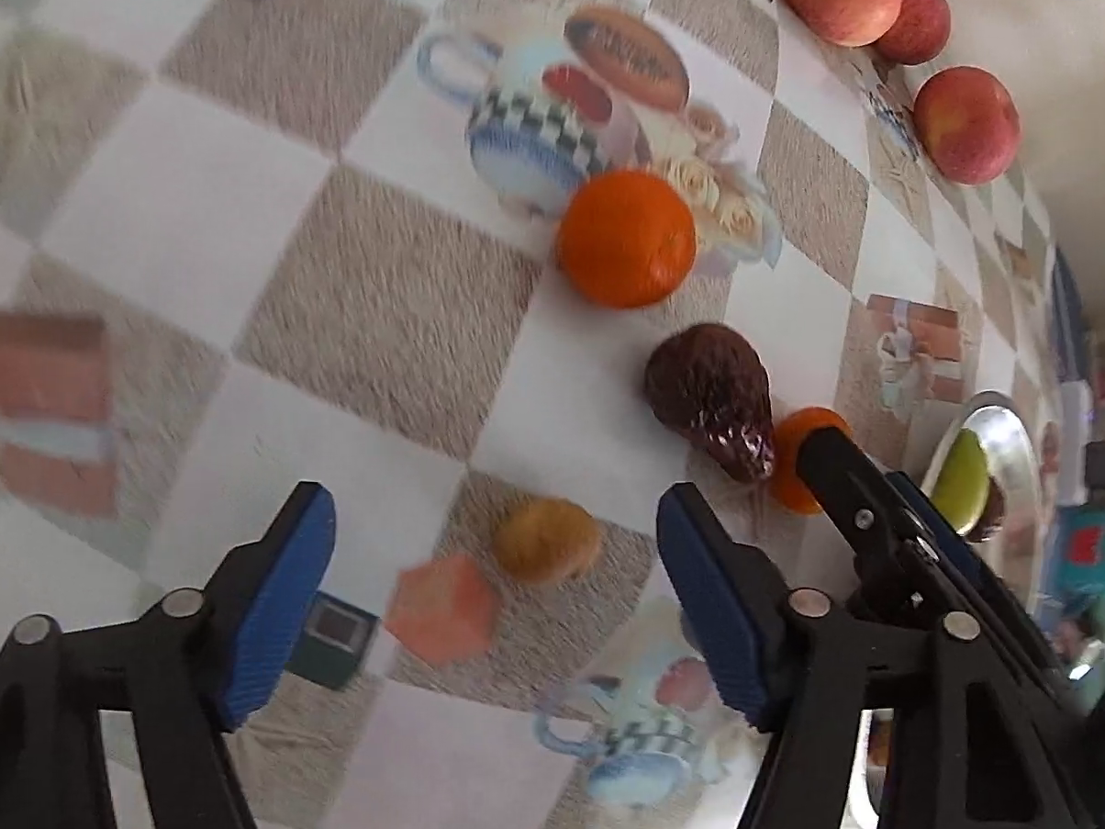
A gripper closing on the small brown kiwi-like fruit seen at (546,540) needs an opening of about twenty-four millimetres.
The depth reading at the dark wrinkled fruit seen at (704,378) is one hundred forty millimetres.
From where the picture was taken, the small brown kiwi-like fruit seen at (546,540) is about one hundred twenty-six millimetres away.
